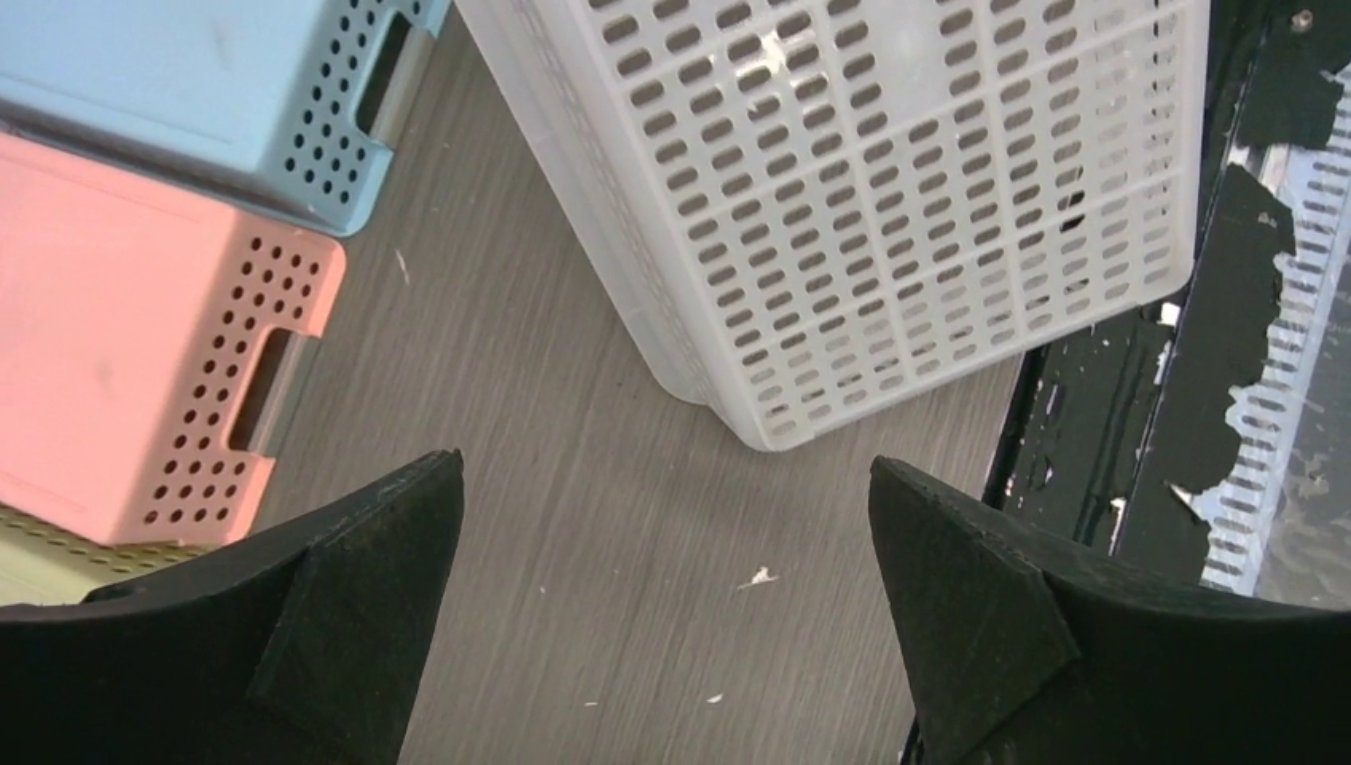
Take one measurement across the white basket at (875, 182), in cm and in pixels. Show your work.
True span ~ 23.9 cm
Edge pixels: (574, 225), (1194, 225)
Span in pixels = 1194 - 574 = 620 px
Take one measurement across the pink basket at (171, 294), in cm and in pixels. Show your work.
True span ~ 18.8 cm
Edge pixels: (65, 527), (177, 189)
Span in pixels = sqrt((177 - 65)**2 + (527 - 189)**2) = 356 px
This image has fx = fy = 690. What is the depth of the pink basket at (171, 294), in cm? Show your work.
Distance from the camera = focal length * true span / span in pixels = 690 * 18.8 / 356 = 36.4 cm
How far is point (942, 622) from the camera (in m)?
0.108
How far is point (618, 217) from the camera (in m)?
0.256
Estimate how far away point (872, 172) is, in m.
0.229
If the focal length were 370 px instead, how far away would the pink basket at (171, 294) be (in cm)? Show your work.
Distance from the camera = focal length * true span / span in pixels = 370 * 18.8 / 356 = 19.5 cm
